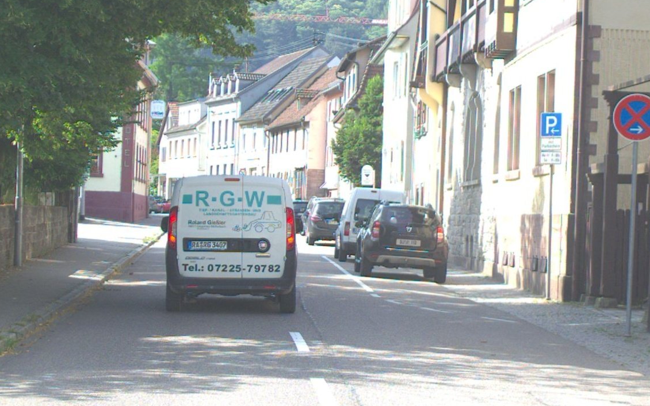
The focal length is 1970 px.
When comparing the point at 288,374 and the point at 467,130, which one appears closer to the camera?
the point at 288,374

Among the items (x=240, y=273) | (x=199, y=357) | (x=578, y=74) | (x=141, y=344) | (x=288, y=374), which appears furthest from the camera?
(x=578, y=74)

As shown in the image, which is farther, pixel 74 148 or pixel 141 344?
pixel 74 148

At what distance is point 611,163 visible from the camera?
33.6 metres

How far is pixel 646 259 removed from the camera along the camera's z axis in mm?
31816

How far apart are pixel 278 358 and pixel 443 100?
46.7m

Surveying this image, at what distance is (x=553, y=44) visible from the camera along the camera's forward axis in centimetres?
3787

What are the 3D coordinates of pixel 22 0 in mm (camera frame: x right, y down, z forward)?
(-3577, -2376, 23286)

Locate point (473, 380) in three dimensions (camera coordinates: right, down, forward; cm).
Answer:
(127, 151, 1686)

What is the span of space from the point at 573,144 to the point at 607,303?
3.73m

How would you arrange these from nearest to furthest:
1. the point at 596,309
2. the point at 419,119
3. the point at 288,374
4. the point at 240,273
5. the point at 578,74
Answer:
the point at 288,374 < the point at 240,273 < the point at 596,309 < the point at 578,74 < the point at 419,119

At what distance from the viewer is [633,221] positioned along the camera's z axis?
31636mm

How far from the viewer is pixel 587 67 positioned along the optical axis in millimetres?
34231

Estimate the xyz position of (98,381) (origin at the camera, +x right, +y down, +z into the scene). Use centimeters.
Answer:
(-182, 143, 1578)

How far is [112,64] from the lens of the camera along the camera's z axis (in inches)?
1110

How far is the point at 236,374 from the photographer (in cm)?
1660

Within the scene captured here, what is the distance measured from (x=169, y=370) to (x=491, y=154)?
34.8m

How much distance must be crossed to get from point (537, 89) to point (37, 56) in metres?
18.5

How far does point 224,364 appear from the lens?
17.6m

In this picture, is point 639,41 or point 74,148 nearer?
point 639,41

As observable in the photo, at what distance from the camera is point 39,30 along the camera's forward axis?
24938 millimetres

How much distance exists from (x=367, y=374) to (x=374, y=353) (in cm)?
244

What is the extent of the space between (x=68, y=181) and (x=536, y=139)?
55.1 ft
